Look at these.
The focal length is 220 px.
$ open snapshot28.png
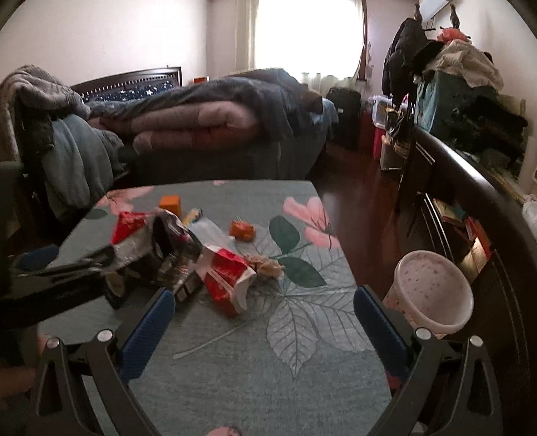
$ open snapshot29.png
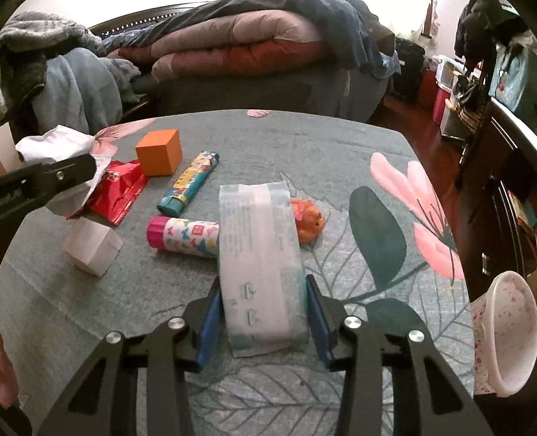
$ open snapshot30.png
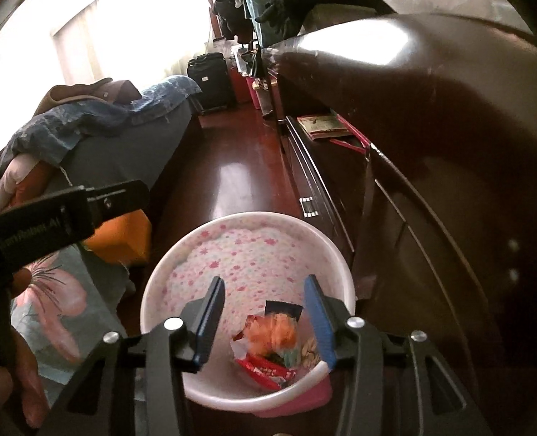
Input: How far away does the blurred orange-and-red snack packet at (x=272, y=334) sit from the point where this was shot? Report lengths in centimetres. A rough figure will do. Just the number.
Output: 33
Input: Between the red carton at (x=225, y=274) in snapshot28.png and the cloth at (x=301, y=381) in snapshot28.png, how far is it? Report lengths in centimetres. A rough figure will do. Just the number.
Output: 14
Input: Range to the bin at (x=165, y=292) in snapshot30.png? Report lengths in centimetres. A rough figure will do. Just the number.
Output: 23
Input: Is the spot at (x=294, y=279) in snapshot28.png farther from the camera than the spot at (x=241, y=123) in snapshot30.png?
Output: no
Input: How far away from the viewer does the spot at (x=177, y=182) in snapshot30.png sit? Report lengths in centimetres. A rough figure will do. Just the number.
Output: 129
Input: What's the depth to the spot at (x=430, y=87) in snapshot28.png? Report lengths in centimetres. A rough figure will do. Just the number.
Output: 72
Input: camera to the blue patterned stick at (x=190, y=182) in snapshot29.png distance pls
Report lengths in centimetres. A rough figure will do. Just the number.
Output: 18
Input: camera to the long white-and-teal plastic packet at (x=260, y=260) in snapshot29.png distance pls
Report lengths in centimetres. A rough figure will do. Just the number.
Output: 10
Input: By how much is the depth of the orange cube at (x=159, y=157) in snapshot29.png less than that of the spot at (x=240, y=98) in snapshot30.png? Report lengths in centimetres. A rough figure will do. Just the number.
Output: 214
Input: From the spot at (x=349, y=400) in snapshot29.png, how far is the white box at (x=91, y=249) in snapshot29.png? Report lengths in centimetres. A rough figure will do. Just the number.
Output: 18
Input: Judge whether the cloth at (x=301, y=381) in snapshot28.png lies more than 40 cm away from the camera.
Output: no
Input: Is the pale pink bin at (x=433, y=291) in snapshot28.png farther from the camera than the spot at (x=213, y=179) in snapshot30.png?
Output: no
